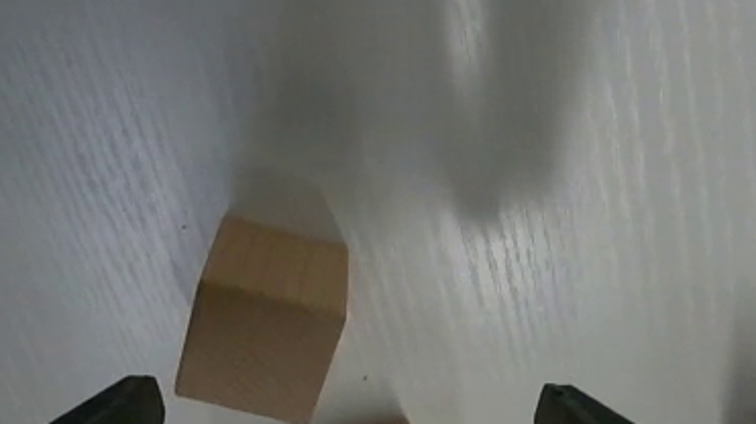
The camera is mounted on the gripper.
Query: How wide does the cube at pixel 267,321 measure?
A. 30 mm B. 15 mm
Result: A.
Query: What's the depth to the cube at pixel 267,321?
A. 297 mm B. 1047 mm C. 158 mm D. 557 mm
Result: C.
